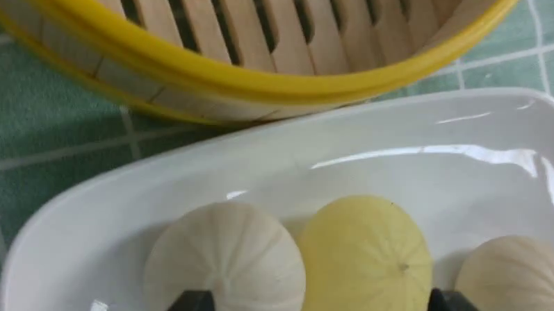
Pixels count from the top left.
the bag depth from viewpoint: Not visible.
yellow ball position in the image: x=367, y=271
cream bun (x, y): x=225, y=275
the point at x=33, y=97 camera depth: 211 millimeters.
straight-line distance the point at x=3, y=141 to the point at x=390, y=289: 134 millimeters.
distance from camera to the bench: Not in view.
